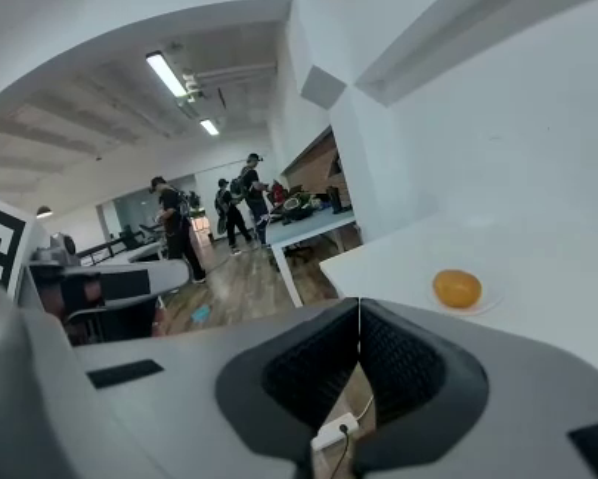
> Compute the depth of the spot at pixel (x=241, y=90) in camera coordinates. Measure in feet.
Roughly 12ft
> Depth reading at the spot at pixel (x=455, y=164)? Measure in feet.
Roughly 2ft
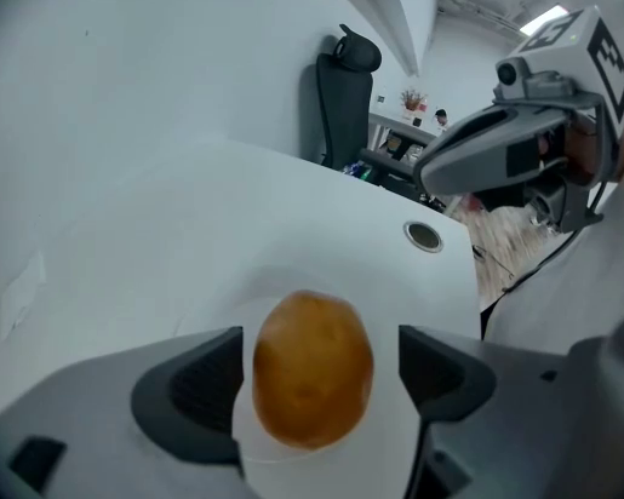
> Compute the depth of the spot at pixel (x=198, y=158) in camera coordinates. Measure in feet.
Roughly 1ft
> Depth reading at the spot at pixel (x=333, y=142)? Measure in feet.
Roughly 2ft
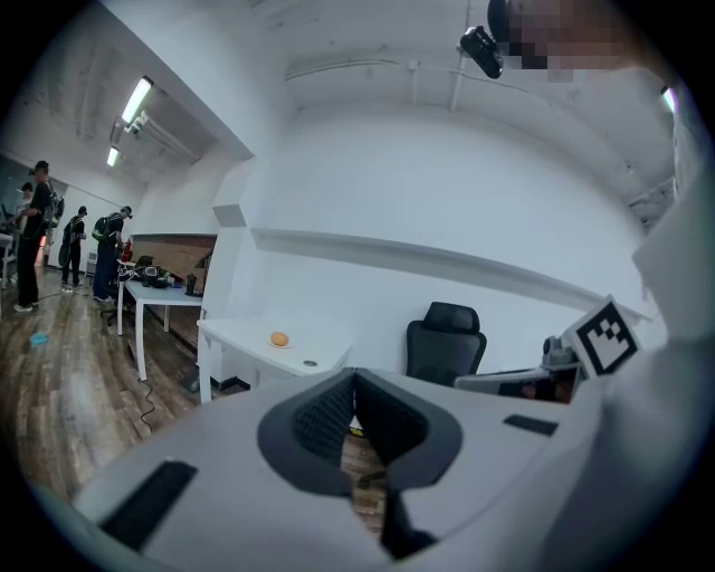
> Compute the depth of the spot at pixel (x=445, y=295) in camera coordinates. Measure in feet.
Roughly 4ft
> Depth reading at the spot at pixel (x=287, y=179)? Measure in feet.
Roughly 4ft
